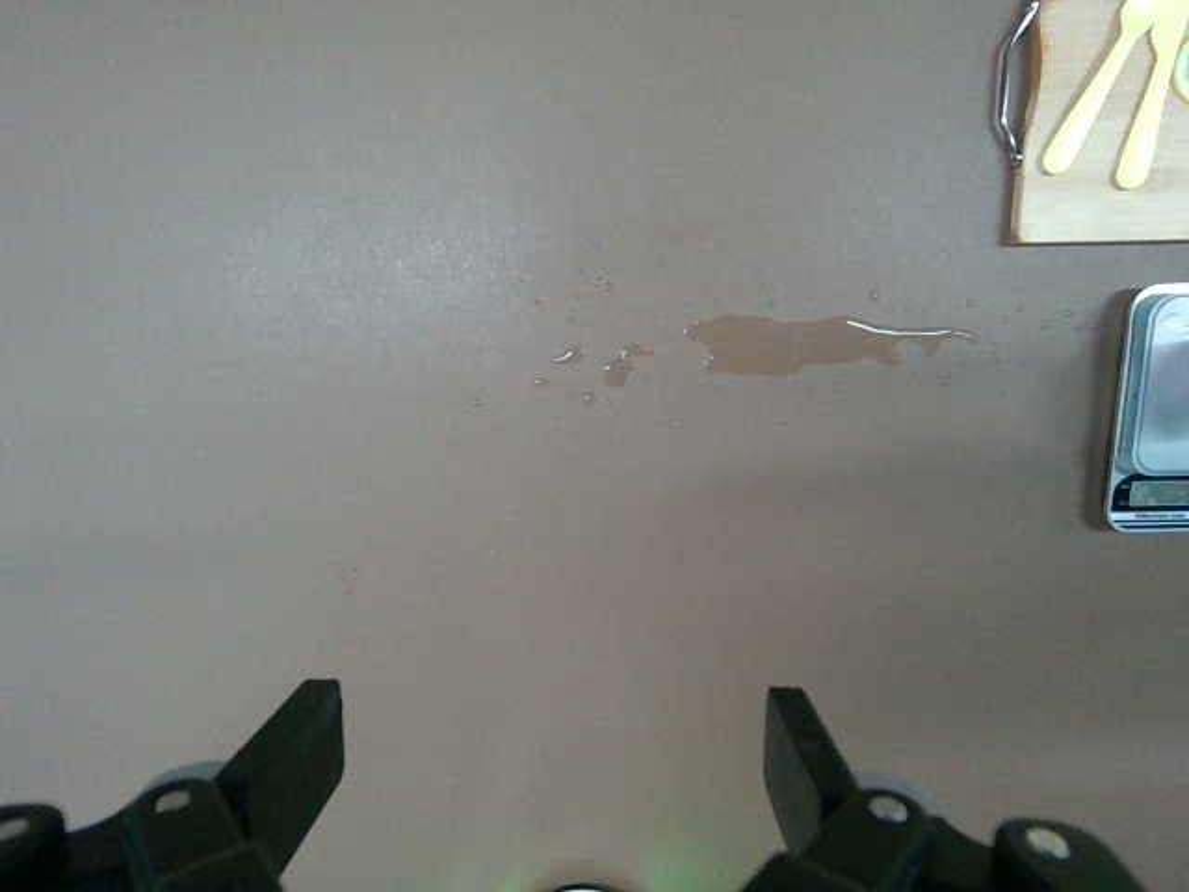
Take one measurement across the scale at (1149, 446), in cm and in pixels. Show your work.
Real size ≈ 19.9 cm
Opposite edges: (1147, 288), (1147, 530)
Apparent size = 530 - 288 = 242 px
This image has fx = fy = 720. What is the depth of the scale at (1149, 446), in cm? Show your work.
Distance from the camera = focal length × real size / apparent size = 720 × 19.9 / 242 = 59.2 cm
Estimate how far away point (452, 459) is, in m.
0.62
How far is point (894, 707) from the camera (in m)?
0.66
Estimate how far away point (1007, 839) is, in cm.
9.5
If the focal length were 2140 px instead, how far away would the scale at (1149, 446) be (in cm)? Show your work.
Distance from the camera = focal length × real size / apparent size = 2140 × 19.9 / 242 = 176.0 cm
